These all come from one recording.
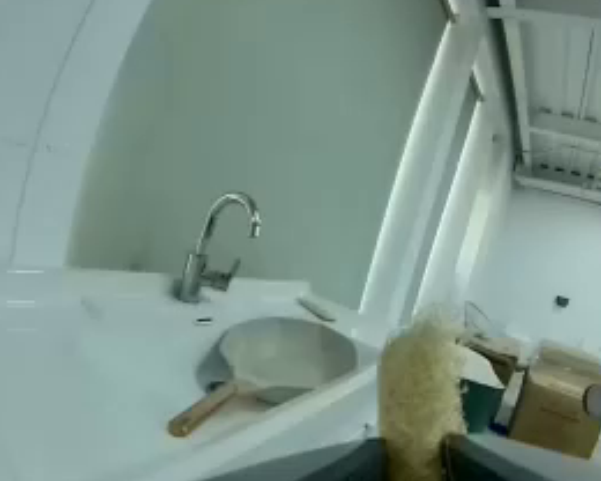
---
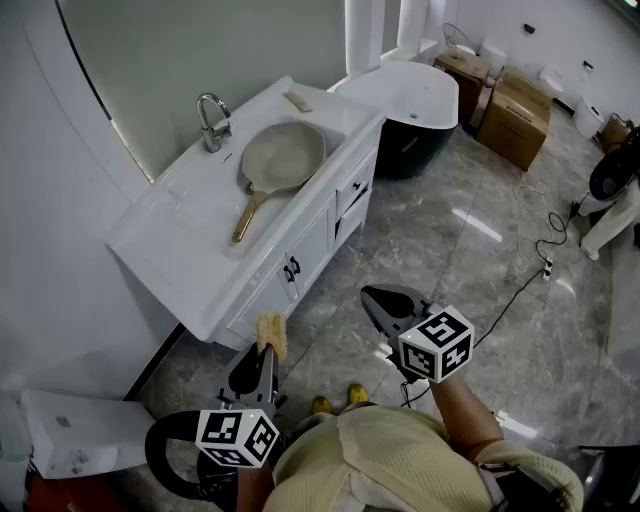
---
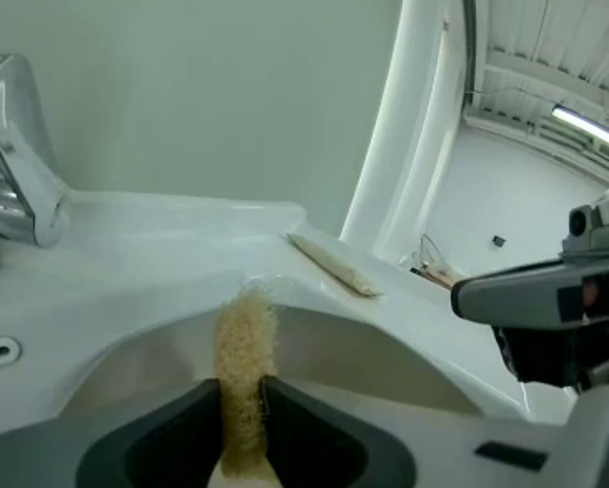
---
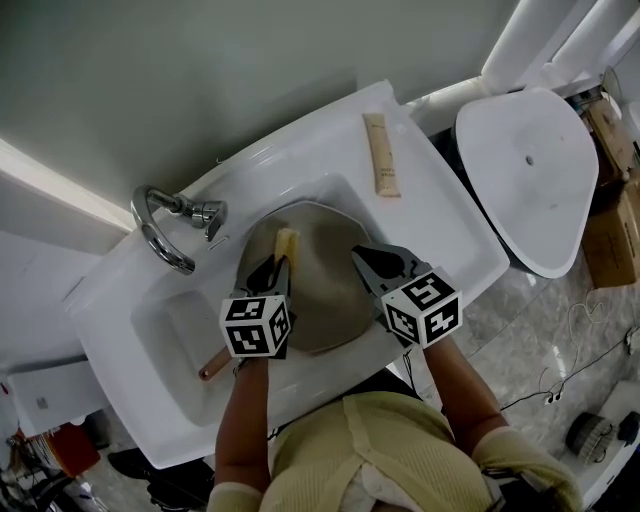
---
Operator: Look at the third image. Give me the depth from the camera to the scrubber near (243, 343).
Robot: 0.10m
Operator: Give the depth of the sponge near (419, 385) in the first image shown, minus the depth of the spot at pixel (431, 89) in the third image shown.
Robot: -1.03m
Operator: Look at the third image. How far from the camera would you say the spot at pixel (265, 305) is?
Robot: 0.12m
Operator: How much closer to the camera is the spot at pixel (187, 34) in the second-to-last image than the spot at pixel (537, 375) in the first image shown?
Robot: 1.54m
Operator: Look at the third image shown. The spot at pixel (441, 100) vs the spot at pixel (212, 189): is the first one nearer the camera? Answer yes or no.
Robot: No
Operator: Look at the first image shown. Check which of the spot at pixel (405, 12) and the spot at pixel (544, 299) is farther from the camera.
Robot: The spot at pixel (544, 299)
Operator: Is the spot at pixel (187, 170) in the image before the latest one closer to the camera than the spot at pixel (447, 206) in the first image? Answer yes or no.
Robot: Yes
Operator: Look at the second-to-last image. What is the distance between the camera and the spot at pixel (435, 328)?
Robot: 0.30m
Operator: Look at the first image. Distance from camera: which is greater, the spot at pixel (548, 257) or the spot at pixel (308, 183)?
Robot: The spot at pixel (548, 257)
